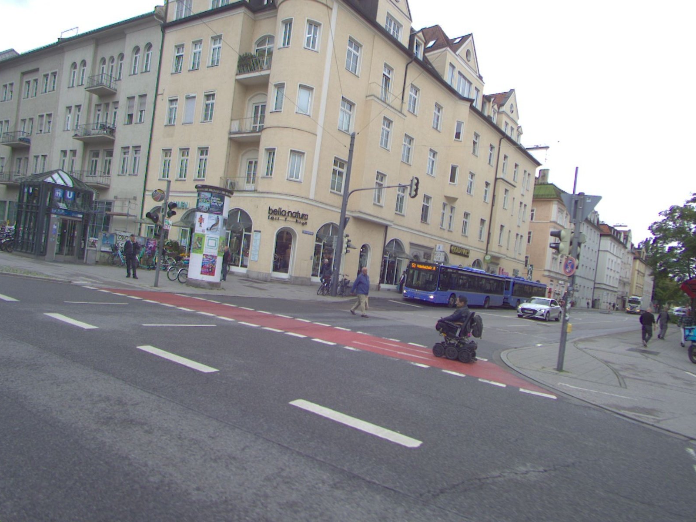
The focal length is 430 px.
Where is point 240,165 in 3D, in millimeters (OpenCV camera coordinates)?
(-7352, -6290, 29474)

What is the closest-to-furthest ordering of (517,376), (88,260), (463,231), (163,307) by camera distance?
(517,376)
(163,307)
(88,260)
(463,231)

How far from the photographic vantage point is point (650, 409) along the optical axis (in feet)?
22.8

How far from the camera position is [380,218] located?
3067 centimetres

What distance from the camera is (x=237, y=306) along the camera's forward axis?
13.6m

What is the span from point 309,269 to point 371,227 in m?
6.54

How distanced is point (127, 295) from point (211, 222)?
6.05 m

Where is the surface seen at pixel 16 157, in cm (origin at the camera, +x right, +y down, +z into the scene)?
(-3491, -1048, 4529)

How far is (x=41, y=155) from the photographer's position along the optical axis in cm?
4183

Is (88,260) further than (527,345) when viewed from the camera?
Yes

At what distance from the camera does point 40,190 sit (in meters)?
19.6

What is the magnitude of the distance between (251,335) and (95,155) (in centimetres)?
3793

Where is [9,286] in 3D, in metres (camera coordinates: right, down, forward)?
(-8.88, 0.63, 11.17)

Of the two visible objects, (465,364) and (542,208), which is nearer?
(465,364)

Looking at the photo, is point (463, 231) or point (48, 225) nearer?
point (48, 225)

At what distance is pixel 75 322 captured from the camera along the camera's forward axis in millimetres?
7549

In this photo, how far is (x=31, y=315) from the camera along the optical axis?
303 inches

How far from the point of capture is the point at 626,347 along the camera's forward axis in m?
16.4

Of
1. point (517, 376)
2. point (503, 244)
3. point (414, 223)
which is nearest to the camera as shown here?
point (517, 376)

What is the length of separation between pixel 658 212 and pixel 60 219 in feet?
230

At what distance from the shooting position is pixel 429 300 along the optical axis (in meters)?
28.4

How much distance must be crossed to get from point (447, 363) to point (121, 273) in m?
15.3

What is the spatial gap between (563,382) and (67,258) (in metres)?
21.9
